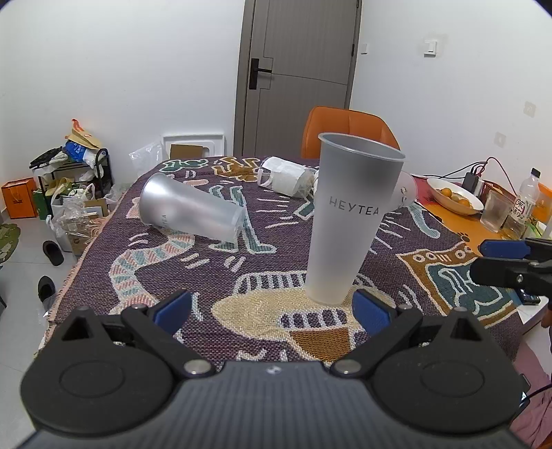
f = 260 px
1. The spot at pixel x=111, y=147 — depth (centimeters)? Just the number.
160.1
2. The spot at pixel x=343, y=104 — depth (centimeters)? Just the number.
179.7
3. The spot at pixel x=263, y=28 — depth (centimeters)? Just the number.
137.2
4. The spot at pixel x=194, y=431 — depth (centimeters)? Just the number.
3.7
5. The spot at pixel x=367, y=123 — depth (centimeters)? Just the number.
100.2
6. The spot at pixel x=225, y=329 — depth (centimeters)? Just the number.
24.9
